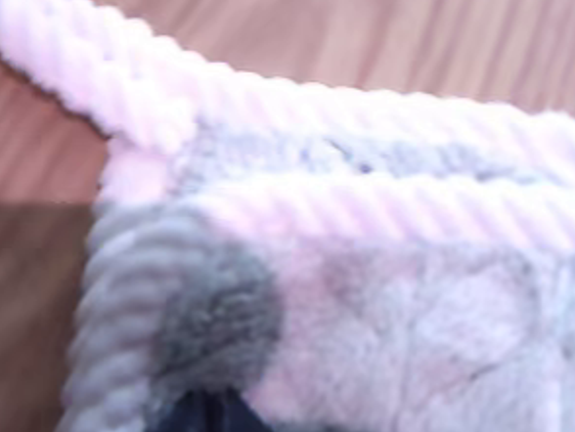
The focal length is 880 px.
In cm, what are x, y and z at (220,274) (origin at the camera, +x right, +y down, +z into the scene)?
(-1.0, 0.9, 13.5)

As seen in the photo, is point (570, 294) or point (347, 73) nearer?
point (570, 294)

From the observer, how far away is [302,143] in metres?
0.146

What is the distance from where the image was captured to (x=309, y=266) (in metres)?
0.137

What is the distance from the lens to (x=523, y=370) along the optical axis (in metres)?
0.134

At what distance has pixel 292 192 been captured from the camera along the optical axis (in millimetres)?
140

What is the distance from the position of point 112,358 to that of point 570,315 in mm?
68

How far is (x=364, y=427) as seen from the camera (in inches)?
5.17

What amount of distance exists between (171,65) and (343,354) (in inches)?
2.24

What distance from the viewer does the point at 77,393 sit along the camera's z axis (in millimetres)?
132

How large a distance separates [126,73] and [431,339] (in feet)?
0.218

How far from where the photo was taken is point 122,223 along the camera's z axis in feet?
0.465

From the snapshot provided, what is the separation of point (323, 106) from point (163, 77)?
0.091 ft

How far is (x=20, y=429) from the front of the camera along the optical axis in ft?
0.436

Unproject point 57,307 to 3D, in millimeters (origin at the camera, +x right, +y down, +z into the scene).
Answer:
(-37, 15, 140)

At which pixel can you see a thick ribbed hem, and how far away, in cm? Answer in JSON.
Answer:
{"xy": [130, 315], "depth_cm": 13.4}

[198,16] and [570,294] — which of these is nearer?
[570,294]
